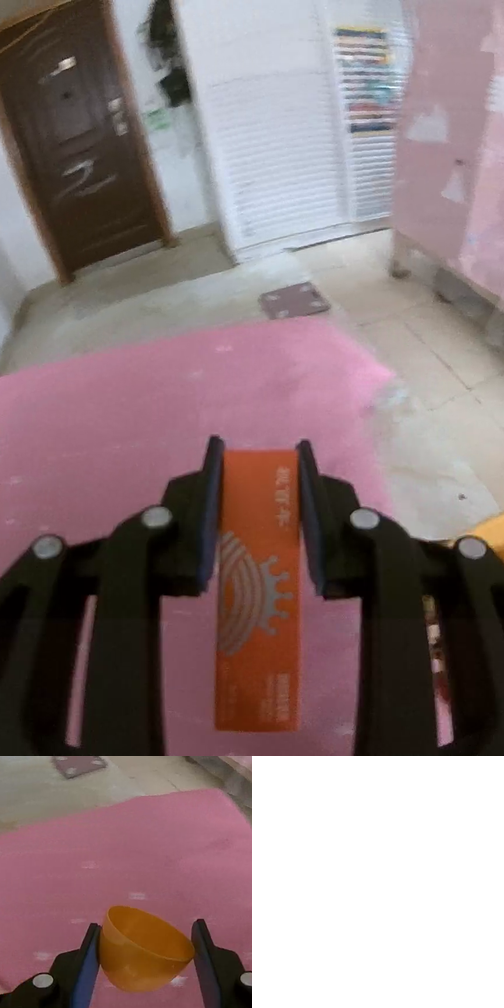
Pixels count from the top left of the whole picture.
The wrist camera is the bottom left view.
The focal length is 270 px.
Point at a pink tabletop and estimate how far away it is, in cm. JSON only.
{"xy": [13, 889], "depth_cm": 21.3}
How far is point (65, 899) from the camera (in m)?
0.217
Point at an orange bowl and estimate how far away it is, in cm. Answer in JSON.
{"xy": [144, 955], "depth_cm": 9.4}
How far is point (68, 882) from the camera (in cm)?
22.6
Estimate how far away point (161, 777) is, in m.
1.499
